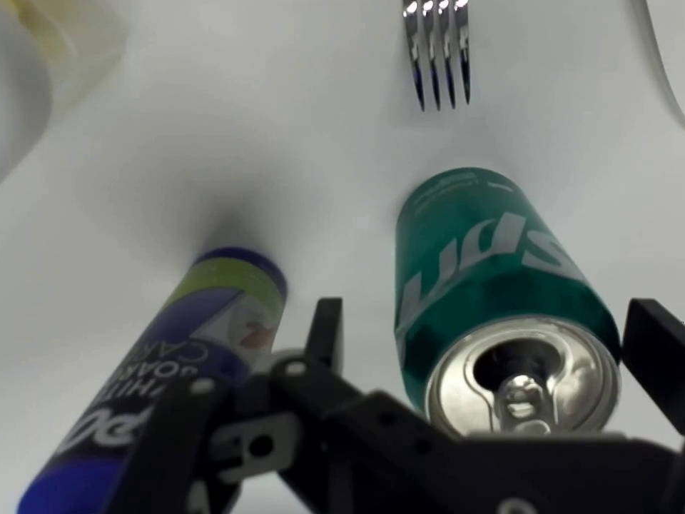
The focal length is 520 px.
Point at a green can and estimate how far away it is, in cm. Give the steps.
Position in the image: (501, 300)
Edge pixels: (395, 301), (602, 301)
Apparent size = 602 - 395 = 207 px
Physical size: about 6.4 cm
Distance from the camera = focal length * physical size / apparent size = 520 * 6.4 / 207 = 16.1 cm
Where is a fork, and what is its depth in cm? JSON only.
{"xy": [431, 43], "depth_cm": 19.9}
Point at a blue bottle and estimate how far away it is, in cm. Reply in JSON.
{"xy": [165, 357], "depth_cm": 16.8}
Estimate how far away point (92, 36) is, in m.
0.20
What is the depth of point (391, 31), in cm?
20.6
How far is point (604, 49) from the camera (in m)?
0.21
